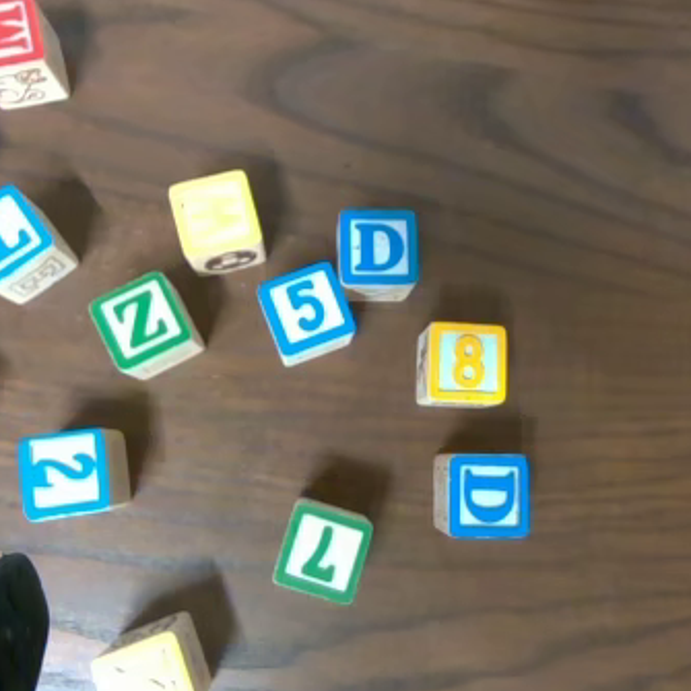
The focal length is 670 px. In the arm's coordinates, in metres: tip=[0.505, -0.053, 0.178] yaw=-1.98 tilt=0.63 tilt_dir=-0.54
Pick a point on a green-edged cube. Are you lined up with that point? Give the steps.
Green-edged cube: at (328, 533)
Going straight down, the gripper lands at: (326, 527)
Gap right in the image ~ 0.001 m
Gap up in the image ~ -0.002 m
Image right, in the arm's axes = (cos(yaw), sin(yaw)) = (cos(-1.98), sin(-1.98)) = (-0.398, -0.917)
Image up, in the arm's axes = (-sin(yaw), cos(yaw)) = (0.917, -0.398)
Move = gap right * image right + gap up * image up = 0.001 * (-0.398, -0.917) + (-0.002) * (0.917, -0.398) = (-0.002, 0.000) m
New position = tip + move = (0.505, -0.053) + (-0.002, 0.000) = (0.503, -0.053) m
Distance to move = sqrt((-0.002)**2 + 0.000**2) = 0.002 m
Lined up (within 0.02 m)? 0.002 < 0.02, so yes
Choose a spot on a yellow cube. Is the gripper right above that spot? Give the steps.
Yellow cube: at (215, 213)
Going straight down, the gripper lands at: (326, 527)
Gap right in the image ~ -0.046 m
Gap up in the image ~ 0.118 m
Image right, in the arm's axes = (cos(yaw), sin(yaw)) = (cos(-1.98), sin(-1.98)) = (-0.398, -0.917)
Image up, in the arm's axes = (-sin(yaw), cos(yaw)) = (0.917, -0.398)
Move = gap right * image right + gap up * image up = -0.046 * (-0.398, -0.917) + 0.118 * (0.917, -0.398) = (0.127, -0.005) m
New position = tip + move = (0.505, -0.053) + (0.127, -0.005) = (0.632, -0.058) m
Distance to move = sqrt(0.127**2 + (-0.005)**2) = 0.127 m
Lined up (within 0.02 m)? 0.127 >= 0.02, so no
